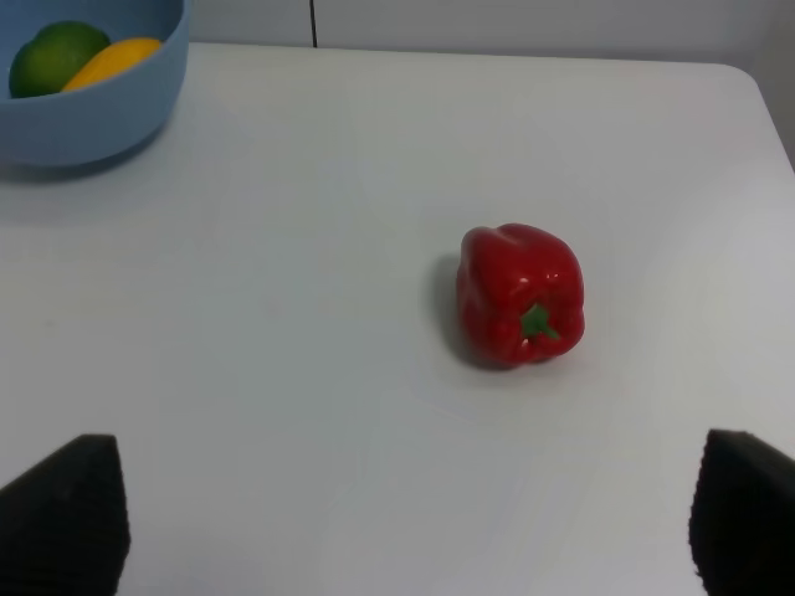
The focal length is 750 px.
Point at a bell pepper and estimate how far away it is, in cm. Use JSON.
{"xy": [519, 296], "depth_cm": 42.0}
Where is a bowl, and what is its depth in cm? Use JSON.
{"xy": [88, 83], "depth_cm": 52.3}
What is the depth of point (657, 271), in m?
0.506
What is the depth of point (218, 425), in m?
0.431
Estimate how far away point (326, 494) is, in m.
0.405
